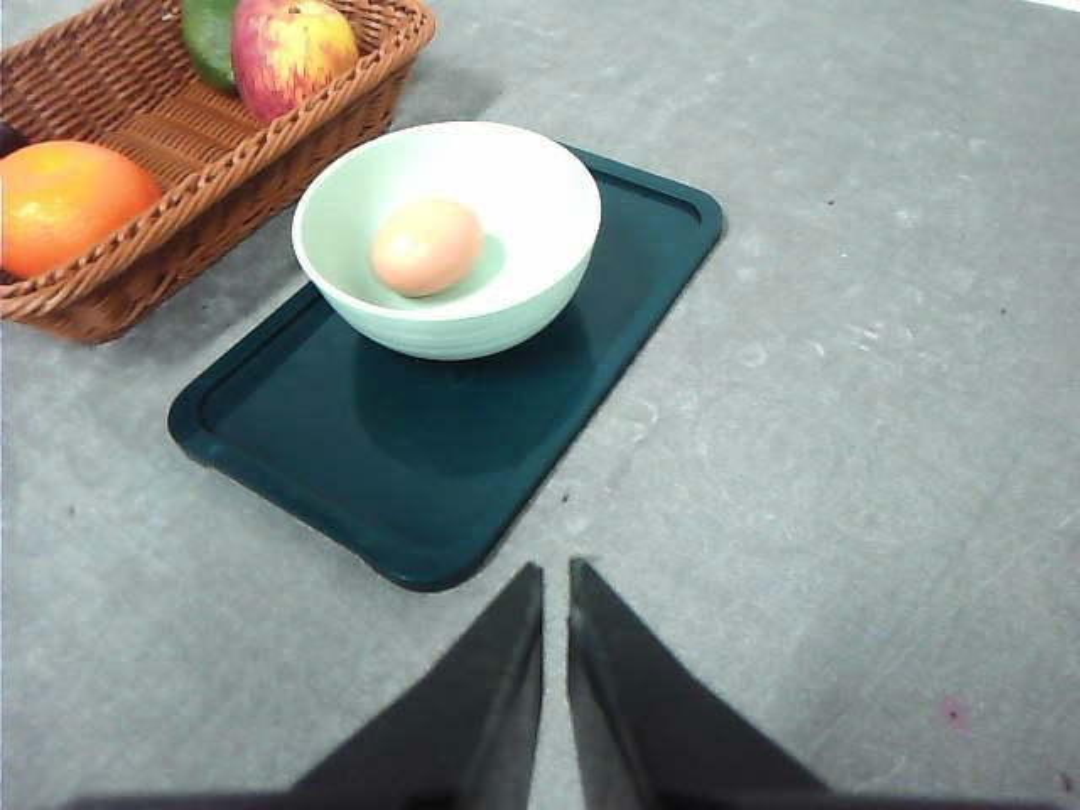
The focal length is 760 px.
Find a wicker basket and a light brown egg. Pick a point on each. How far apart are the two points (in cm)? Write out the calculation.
Wicker basket: pixel (169, 159), depth ≈ 45.9 cm
Light brown egg: pixel (426, 247), depth ≈ 35.5 cm
Offset across the image ≈ 18.5 cm
Depth offset = 45.9 - 35.5 = 10.4 cm
Total distance = sqrt(offset across the image^2 + depth offset^2) = sqrt(18.5^2 + 10.4^2) = 21.2 cm
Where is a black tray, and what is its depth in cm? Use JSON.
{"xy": [405, 458], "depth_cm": 32.8}
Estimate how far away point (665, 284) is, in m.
0.38
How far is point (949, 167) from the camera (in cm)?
44.8
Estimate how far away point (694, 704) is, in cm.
8.1
